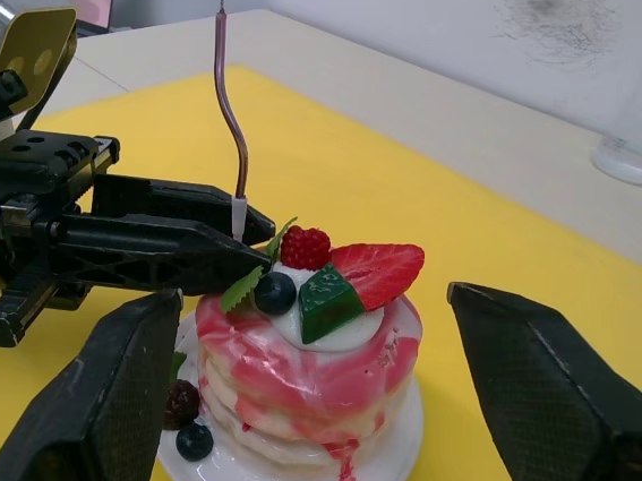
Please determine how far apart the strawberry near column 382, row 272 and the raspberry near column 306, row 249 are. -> A string stretched from the strawberry near column 382, row 272 to the raspberry near column 306, row 249 would measure 2.8 centimetres.
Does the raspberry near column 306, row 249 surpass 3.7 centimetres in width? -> no
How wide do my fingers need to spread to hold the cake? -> The width of the cake is 7.6 centimetres.
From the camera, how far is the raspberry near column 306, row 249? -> By my estimate, the raspberry near column 306, row 249 is 15.7 centimetres from the camera.
